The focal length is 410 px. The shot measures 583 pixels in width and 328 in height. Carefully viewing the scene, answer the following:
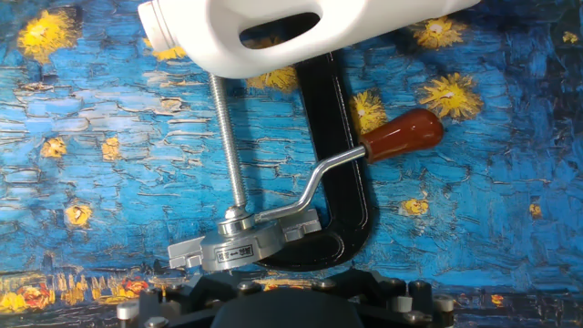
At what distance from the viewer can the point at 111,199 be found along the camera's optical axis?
0.427 m

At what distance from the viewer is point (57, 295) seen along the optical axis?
425mm

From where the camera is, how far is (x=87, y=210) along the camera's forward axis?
0.426m

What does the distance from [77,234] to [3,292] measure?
97 millimetres

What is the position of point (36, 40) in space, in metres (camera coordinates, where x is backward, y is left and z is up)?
(-0.422, 0.263, 0.122)

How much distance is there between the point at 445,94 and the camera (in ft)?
1.417

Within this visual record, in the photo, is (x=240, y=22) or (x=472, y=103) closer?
(x=240, y=22)

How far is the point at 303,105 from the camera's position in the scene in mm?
423

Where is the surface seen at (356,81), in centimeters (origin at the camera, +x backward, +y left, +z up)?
(-43.0, -6.5, 8.2)

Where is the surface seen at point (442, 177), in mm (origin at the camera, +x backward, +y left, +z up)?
(-434, -155, -18)

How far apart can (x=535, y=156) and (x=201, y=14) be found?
1.190 ft

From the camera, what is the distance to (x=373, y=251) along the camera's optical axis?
433mm

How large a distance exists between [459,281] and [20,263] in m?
0.455

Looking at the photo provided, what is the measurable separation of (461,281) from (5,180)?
0.483 meters

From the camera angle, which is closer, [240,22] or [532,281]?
[240,22]

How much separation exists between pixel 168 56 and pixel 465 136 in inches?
12.64

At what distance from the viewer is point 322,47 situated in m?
0.360

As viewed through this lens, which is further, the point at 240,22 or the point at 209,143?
the point at 209,143

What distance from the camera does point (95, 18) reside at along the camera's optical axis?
1.393 ft

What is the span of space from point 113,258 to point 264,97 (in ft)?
0.750

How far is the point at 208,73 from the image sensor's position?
1.376 feet
